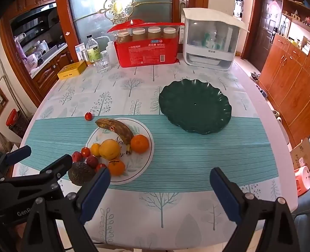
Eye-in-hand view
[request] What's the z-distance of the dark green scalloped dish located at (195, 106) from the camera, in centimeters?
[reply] 40.7 cm
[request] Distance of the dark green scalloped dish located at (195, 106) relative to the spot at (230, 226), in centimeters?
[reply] 36.7 cm
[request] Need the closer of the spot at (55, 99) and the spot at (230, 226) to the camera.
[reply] the spot at (230, 226)
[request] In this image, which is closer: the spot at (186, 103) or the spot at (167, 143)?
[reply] the spot at (167, 143)
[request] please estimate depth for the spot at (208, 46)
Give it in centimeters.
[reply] 48.0 cm
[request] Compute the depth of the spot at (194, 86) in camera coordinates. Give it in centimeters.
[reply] 45.2 cm
